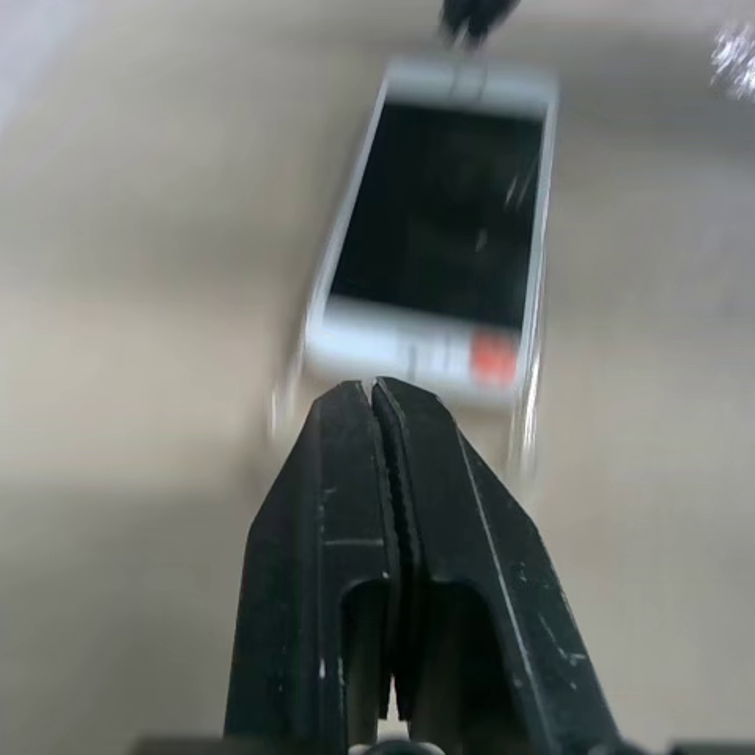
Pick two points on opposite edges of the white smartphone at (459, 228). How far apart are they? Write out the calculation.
Real size ≈ 5.6 cm
Edge pixels: (340, 207), (543, 244)
Size in the image = √((543 - 340)² + (244 - 207)²) = 206 px
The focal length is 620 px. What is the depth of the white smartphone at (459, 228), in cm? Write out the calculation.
Depth = focal length · real size / size in the image = 620 · 5.6 / 206 = 16.9 cm
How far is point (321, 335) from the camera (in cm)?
15.3
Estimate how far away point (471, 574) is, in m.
0.059
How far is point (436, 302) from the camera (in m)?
0.156
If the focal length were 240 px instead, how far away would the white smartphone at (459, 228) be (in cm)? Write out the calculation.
Depth = focal length · real size / size in the image = 240 · 5.6 / 206 = 6.5 cm
